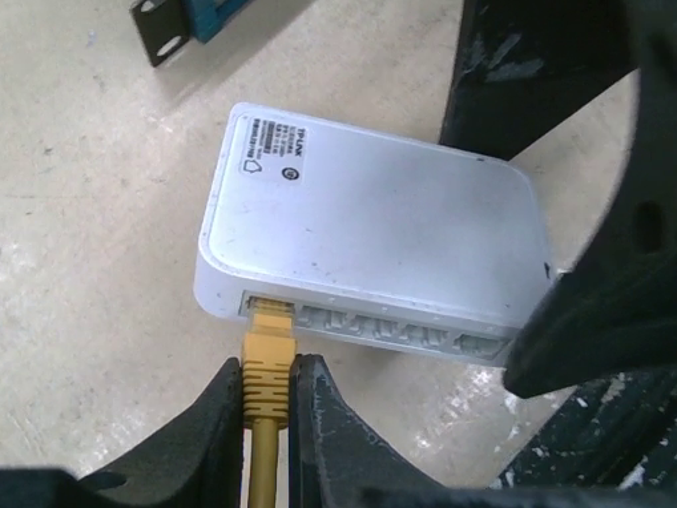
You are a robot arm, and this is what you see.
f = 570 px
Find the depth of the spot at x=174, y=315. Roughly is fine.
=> 0.22 m
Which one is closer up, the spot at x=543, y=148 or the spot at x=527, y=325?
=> the spot at x=527, y=325
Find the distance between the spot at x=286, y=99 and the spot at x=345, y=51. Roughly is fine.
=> 0.03 m
